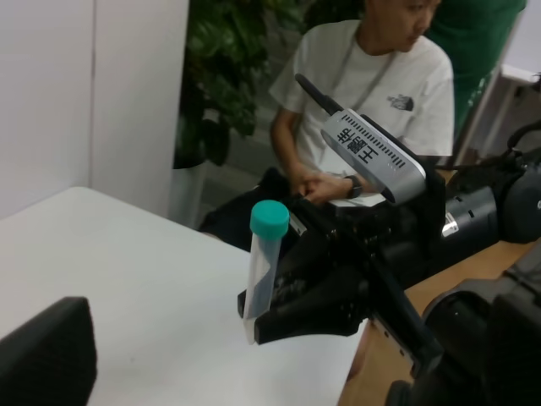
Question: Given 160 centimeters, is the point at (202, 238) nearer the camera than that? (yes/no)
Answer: yes

